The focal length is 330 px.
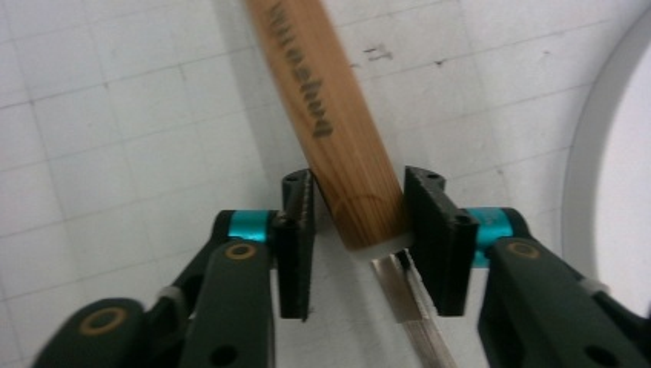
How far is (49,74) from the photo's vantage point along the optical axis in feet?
0.334

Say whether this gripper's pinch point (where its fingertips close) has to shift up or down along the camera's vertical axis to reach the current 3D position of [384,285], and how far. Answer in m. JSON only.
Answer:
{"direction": "down", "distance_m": 0.018}

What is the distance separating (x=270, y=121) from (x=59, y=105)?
0.065m

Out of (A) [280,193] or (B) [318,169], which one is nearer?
(B) [318,169]

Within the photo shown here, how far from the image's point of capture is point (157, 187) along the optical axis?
4.05 inches

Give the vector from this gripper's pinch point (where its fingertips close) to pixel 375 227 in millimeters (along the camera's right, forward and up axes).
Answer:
(3, -31, -2)

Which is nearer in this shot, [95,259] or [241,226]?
[241,226]

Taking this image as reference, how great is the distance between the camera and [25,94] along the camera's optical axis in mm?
102

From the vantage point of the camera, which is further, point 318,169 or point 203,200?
point 203,200

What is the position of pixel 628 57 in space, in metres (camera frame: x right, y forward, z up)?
(0.099, 0.108, 0.041)

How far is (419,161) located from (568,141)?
50mm

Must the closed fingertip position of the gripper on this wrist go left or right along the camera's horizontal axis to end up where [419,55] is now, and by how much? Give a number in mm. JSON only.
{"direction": "right", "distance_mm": 22}

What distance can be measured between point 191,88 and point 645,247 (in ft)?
0.474

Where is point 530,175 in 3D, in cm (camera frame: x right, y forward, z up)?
(6.7, 10.7, 0.3)

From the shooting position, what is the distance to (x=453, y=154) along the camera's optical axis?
0.349ft

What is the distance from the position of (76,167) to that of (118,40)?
42 mm

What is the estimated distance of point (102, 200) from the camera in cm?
10.2

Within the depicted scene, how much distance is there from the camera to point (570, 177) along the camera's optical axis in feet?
0.353

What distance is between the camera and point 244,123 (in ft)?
0.341

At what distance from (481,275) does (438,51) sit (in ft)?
0.231

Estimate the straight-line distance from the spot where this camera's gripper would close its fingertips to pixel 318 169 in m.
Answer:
0.034

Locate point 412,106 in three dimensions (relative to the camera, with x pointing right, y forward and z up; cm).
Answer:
(2.8, 10.6, 2.5)

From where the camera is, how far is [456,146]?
10.7 cm

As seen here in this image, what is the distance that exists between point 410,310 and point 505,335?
2.7cm

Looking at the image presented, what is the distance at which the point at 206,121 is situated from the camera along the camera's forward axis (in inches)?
4.08
